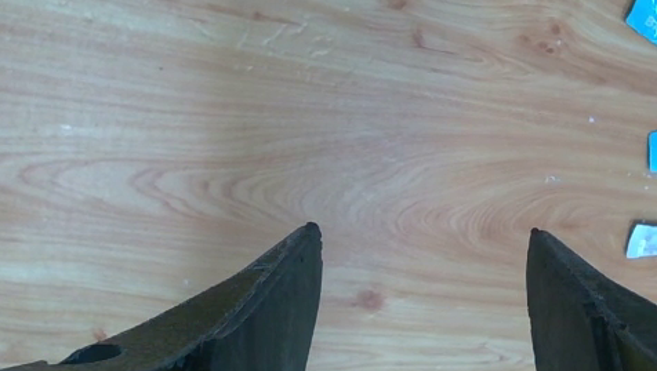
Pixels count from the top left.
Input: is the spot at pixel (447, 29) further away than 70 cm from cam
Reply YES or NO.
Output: NO
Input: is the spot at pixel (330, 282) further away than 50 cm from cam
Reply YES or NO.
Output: NO
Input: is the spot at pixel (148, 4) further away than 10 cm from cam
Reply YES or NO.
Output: YES
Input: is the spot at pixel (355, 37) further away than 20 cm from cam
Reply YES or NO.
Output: YES
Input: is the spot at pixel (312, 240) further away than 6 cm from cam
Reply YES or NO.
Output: YES
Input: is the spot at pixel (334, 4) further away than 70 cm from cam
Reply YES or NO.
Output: NO
